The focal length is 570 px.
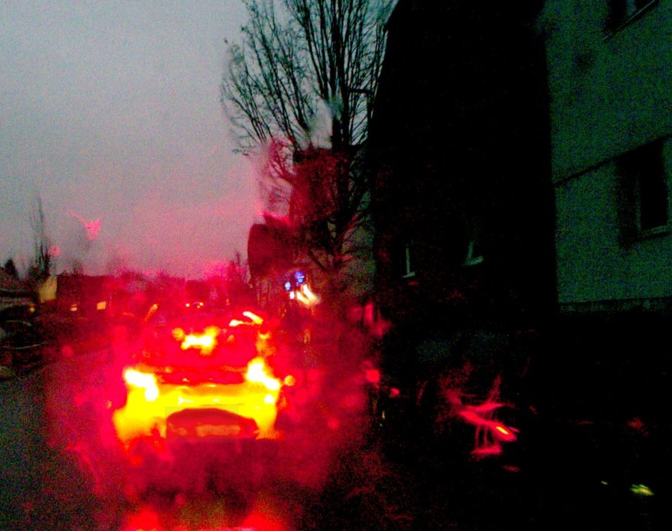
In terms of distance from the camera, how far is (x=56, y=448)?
6183 millimetres

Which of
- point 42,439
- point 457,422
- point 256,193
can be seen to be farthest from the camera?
point 256,193

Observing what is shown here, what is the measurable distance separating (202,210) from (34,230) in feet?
66.2

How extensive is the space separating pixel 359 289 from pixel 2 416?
59.7 feet

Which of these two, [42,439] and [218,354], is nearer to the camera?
[218,354]

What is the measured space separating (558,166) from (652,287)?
2.76 meters

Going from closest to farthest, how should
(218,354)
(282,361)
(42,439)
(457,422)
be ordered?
(457,422) → (218,354) → (42,439) → (282,361)

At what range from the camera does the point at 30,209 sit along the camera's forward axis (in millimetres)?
22569

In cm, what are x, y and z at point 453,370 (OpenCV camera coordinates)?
(84, 81, 472)

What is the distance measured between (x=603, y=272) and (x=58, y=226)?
2093 centimetres

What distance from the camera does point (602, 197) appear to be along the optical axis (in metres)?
9.51

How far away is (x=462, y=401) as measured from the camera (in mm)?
4323

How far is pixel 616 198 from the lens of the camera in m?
9.26

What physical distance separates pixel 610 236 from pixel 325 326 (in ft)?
66.6

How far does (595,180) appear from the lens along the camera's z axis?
9.70 metres

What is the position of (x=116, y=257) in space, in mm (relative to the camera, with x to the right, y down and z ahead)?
(-17245, -748, 42442)

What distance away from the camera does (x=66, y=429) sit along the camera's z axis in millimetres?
7156

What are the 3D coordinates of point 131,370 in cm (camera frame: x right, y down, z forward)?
(-221, 111, 580)

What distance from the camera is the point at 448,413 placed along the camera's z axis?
4.54 meters

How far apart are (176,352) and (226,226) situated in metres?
1.43

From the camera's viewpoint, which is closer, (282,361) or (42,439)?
(42,439)

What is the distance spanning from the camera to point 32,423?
7.46 meters

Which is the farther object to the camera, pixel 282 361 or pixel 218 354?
pixel 282 361
